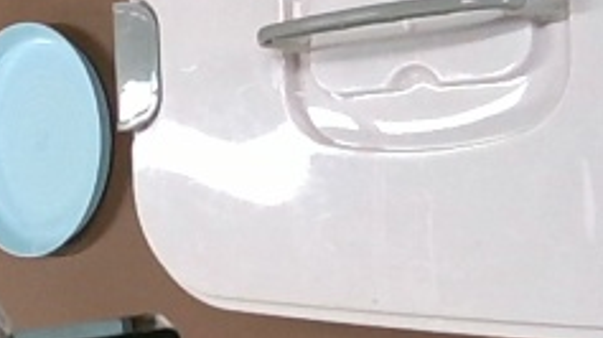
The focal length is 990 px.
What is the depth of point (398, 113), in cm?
39.2
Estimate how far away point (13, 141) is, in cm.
78.6
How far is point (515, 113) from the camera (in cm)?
35.7
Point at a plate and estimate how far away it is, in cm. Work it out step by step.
Pixel: (34, 120)
Edge pixels: (34, 24), (34, 255)
Span in the image = 255 - 24 = 231 px
Real span ≈ 17.9 cm
Depth = focal length · real span / span in the image = 990 · 17.9 / 231 = 76.7 cm
